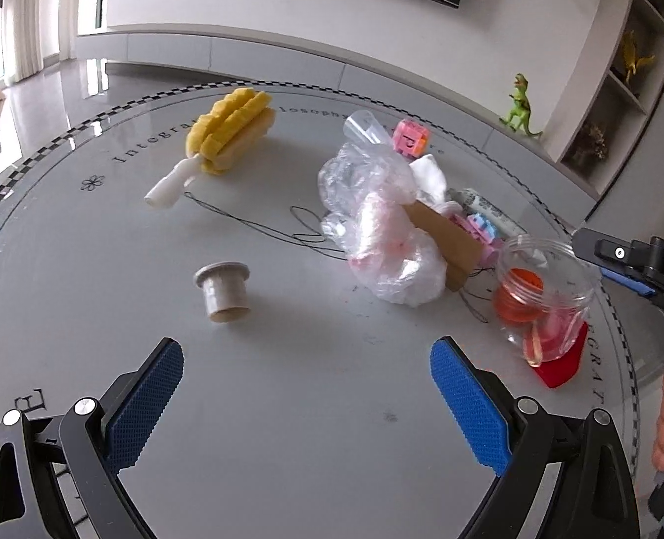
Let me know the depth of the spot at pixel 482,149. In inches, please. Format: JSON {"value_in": 44.5}
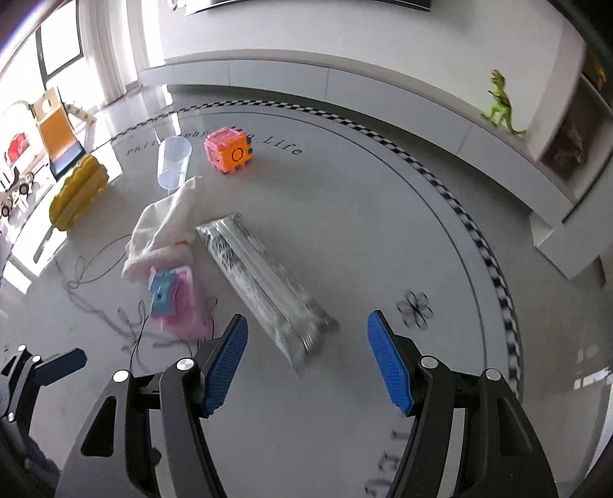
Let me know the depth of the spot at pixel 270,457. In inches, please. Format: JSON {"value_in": 4.4}
